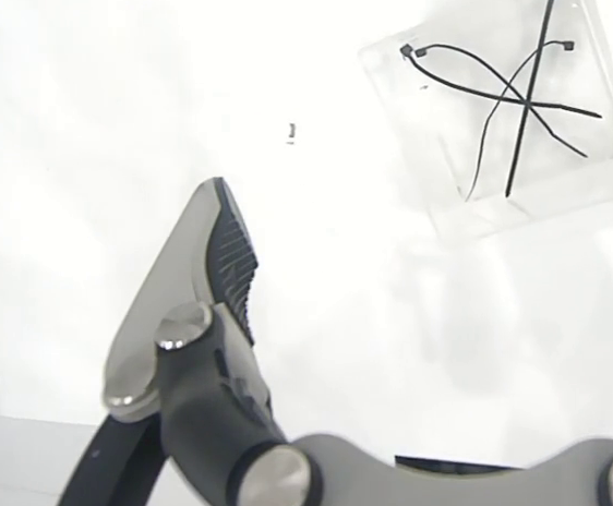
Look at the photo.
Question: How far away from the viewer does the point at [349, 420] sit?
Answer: 35.5cm.

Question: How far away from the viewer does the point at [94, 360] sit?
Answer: 41.7cm.

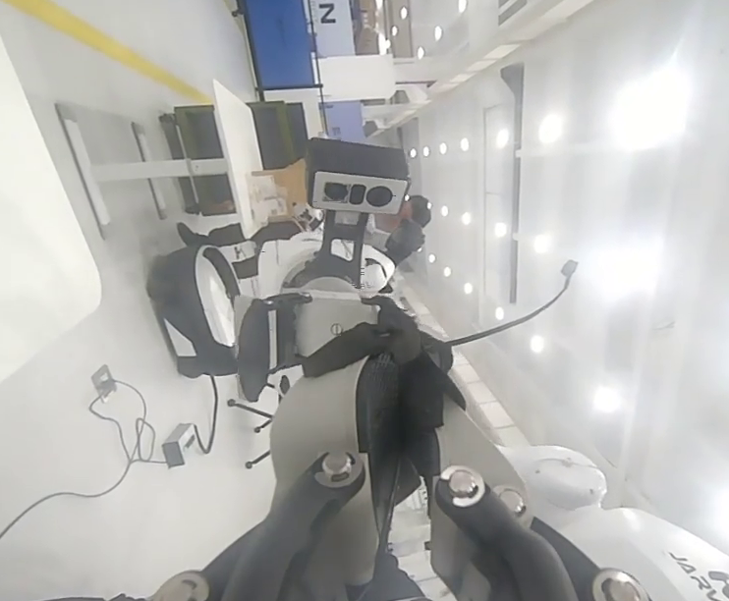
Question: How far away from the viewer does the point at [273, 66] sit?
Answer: 576.3cm.

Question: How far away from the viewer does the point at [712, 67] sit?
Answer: 408.2cm.

